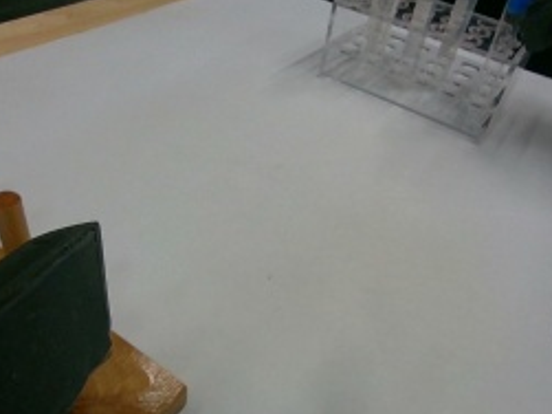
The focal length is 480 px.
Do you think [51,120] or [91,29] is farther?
[91,29]

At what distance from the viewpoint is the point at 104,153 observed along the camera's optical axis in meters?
0.316

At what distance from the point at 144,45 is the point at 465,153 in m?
0.296

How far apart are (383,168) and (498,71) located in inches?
4.66

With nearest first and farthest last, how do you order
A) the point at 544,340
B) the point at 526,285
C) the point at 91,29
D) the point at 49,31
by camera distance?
1. the point at 544,340
2. the point at 526,285
3. the point at 91,29
4. the point at 49,31

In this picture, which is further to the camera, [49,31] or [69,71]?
[49,31]

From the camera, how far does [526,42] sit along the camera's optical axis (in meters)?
0.332

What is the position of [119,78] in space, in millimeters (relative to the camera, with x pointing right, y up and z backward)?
(-125, 103, -391)

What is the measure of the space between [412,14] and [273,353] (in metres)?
0.307

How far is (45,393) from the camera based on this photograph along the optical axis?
0.069m

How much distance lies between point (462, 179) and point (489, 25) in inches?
5.96

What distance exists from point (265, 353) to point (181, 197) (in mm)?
117

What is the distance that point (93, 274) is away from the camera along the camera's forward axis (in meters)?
0.083

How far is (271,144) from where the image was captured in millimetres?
347

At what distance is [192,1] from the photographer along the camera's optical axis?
539 mm

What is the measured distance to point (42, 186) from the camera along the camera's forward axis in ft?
0.933

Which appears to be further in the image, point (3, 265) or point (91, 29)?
point (91, 29)

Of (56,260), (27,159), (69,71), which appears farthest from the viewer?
(69,71)

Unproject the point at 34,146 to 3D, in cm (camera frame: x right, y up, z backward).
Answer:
(-15.5, 3.9, -31.1)

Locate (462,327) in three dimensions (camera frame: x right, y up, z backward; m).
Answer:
(0.097, -0.062, -0.243)

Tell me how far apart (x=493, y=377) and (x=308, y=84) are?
0.944 feet

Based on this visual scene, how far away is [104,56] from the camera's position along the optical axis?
41.5cm

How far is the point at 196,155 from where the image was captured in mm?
326
